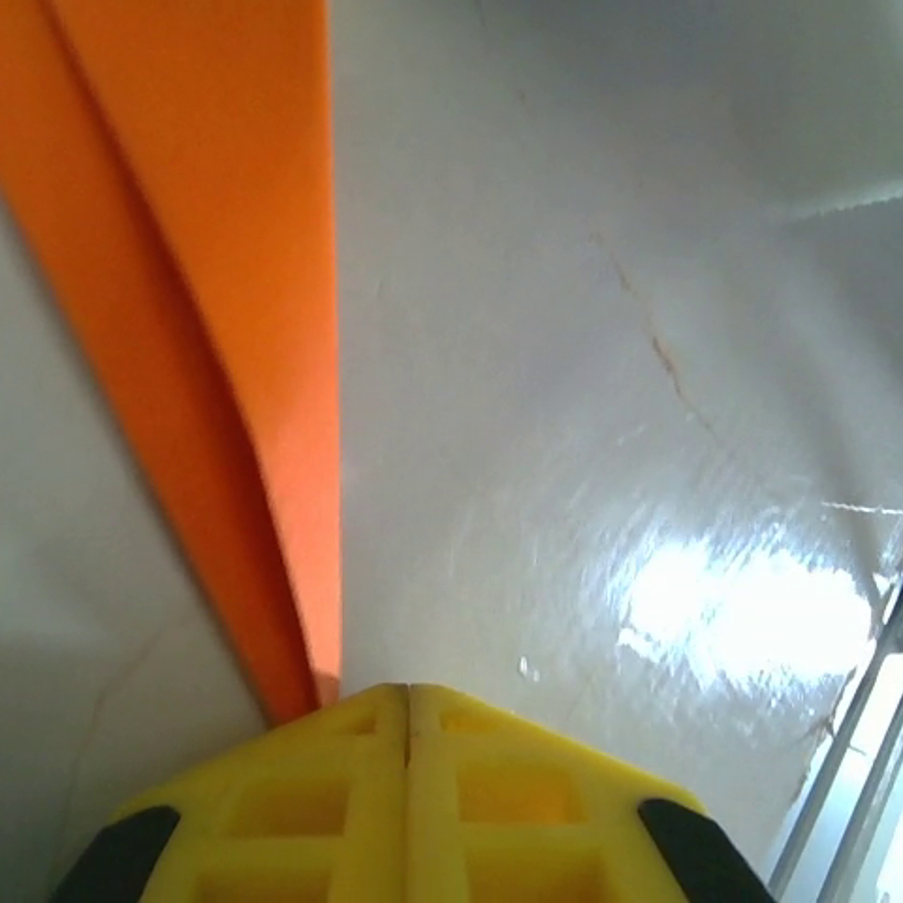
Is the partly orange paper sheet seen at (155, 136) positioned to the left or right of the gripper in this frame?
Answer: Hmm, left.
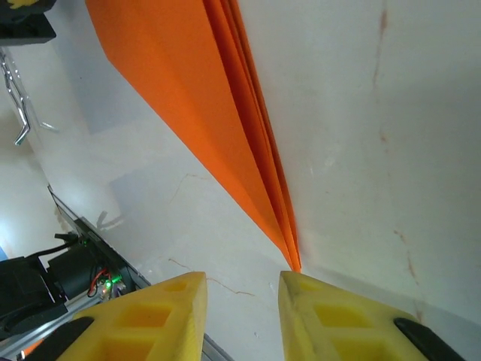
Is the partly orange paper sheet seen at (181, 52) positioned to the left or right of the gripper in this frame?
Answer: Hmm, left.
